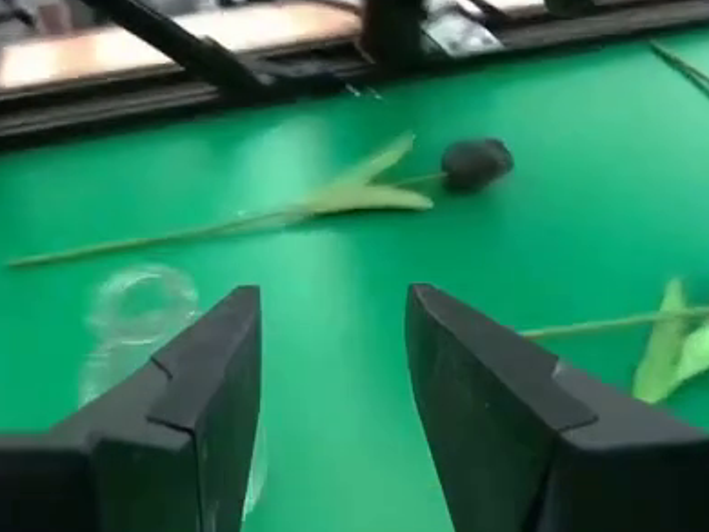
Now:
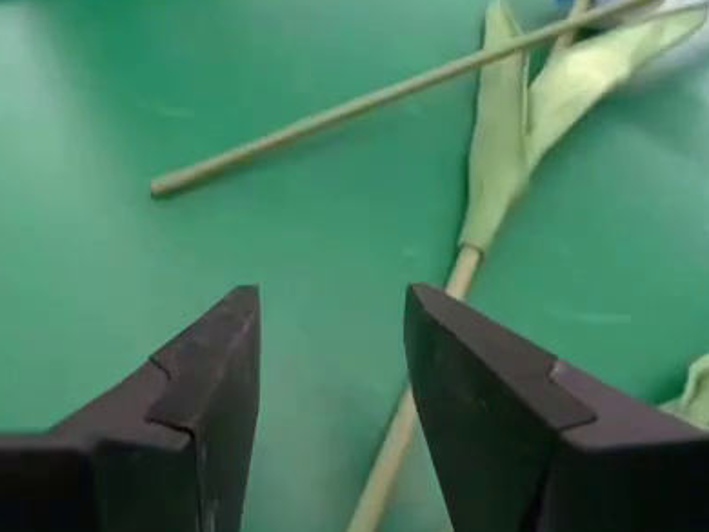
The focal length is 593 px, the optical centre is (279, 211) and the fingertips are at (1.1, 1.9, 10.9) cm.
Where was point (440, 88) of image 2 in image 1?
[626, 330]
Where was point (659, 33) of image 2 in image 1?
out of view
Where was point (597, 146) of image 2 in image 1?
out of view
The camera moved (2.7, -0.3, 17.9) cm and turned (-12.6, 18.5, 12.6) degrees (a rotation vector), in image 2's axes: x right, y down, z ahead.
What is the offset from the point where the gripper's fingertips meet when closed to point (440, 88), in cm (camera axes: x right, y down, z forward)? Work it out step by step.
In image 1: (626, 330)
Lens distortion: small
With the camera's turn undone = (626, 330) rotated by (12.6, -18.5, -12.6) degrees = (404, 143)
Disparity in y = 143 - 88 = 55 px
Pixels from centre = 143 - 211 = -68 px
Depth = (focal length * move down - pixels from centre * move ahead) / disparity = (593 * (-0.3) - (-68) * 17.9) / 55 = (-177.9 - (-1217.2)) / 55 = 1039.3 / 55 = 18.9 cm
Right of the camera = (x - centre x) * depth / focal length = (440 - 279) * 18.9 / 593 = 5.1 cm
Down from the camera = (y - centre y) * depth / focal length = (88 - 211) * 18.9 / 593 = -3.9 cm
Offset = (right, down, depth) - fingertips = (5.1, -3.9, 18.9) - (1.1, 1.9, 10.9) = (4.0, -5.8, 8.0) cm
Would the fingertips close on that exact spot? no
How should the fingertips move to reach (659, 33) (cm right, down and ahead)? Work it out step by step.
In image 1: out of view, so can't triangulate
Depth ≈ 19.3 cm
Right of the camera = (x - centre x) * depth / focal length = (659 - 279) * 19.3 / 593 = 12.4 cm
Down from the camera = (y - centre y) * depth / focal length = (33 - 211) * 19.3 / 593 = -5.8 cm
Offset = (right, down, depth) - fingertips = (12.4, -5.8, 19.3) - (1.1, 1.9, 10.9) = (11.3, -7.7, 8.4) cm
Would the fingertips close on that exact spot? no
